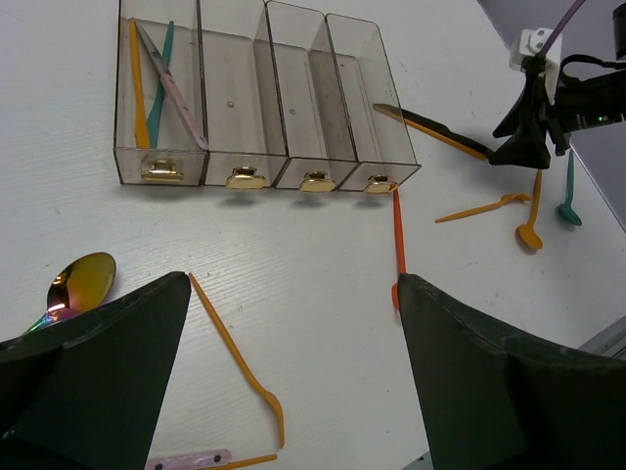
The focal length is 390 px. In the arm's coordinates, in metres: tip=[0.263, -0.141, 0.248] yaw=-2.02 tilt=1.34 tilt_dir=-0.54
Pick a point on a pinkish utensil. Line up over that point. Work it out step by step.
Pinkish utensil: pixel (177, 98)
Going straight down, the gripper lands at: (209, 359)
Offset right in the picture ≈ -0.066 m
Offset up in the picture ≈ 0.238 m
Picture right, in the arm's axes = (cos(yaw), sin(yaw)) = (cos(-2.02), sin(-2.02)) = (-0.434, -0.901)
Picture up, in the arm's axes = (-sin(yaw), cos(yaw)) = (0.901, -0.434)
Move = offset right × picture right + offset up × picture up = -0.066 × (-0.434, -0.901) + 0.238 × (0.901, -0.434) = (0.243, -0.044) m
Goal = tip + move = (0.263, -0.141) + (0.243, -0.044) = (0.506, -0.185) m
Distance to move = √(0.243² + (-0.044)²) = 0.247 m
Lined up already (within 0.02 m)? 0.247 ≥ 0.02, so no
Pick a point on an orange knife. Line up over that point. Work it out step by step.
Orange knife: pixel (235, 357)
Going straight down, the gripper lands at: (209, 359)
Offset right in the picture ≈ 0.023 m
Offset up in the picture ≈ 0.003 m
Picture right, in the arm's axes = (cos(yaw), sin(yaw)) = (cos(-2.02), sin(-2.02)) = (-0.434, -0.901)
Picture up, in the arm's axes = (-sin(yaw), cos(yaw)) = (0.901, -0.434)
Move = offset right × picture right + offset up × picture up = 0.023 × (-0.434, -0.901) + 0.003 × (0.901, -0.434) = (-0.007, -0.022) m
Goal = tip + move = (0.263, -0.141) + (-0.007, -0.022) = (0.256, -0.163) m
Distance to move = √((-0.007)² + (-0.022)²) = 0.023 m
Lined up already (within 0.02 m)? 0.023 ≥ 0.02, so no
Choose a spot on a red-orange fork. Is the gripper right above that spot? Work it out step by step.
Red-orange fork: pixel (398, 235)
Going straight down, the gripper lands at: (209, 359)
Offset right in the picture ≈ 0.208 m
Offset up in the picture ≈ 0.154 m
Picture right, in the arm's axes = (cos(yaw), sin(yaw)) = (cos(-2.02), sin(-2.02)) = (-0.434, -0.901)
Picture up, in the arm's axes = (-sin(yaw), cos(yaw)) = (0.901, -0.434)
Move = offset right × picture right + offset up × picture up = 0.208 × (-0.434, -0.901) + 0.154 × (0.901, -0.434) = (0.048, -0.254) m
Goal = tip + move = (0.263, -0.141) + (0.048, -0.254) = (0.311, -0.395) m
Distance to move = √(0.048² + (-0.254)²) = 0.258 m
Lined up (within 0.02 m)? 0.258 ≥ 0.02, so no
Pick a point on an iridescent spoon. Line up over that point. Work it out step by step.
Iridescent spoon: pixel (78, 282)
Going straight down, the gripper lands at: (209, 359)
Offset right in the picture ≈ -0.117 m
Offset up in the picture ≈ 0.054 m
Picture right, in the arm's axes = (cos(yaw), sin(yaw)) = (cos(-2.02), sin(-2.02)) = (-0.434, -0.901)
Picture up, in the arm's axes = (-sin(yaw), cos(yaw)) = (0.901, -0.434)
Move = offset right × picture right + offset up × picture up = -0.117 × (-0.434, -0.901) + 0.054 × (0.901, -0.434) = (0.099, 0.082) m
Goal = tip + move = (0.263, -0.141) + (0.099, 0.082) = (0.362, -0.059) m
Distance to move = √(0.099² + 0.082²) = 0.129 m
Lined up already (within 0.02 m)? 0.129 ≥ 0.02, so no
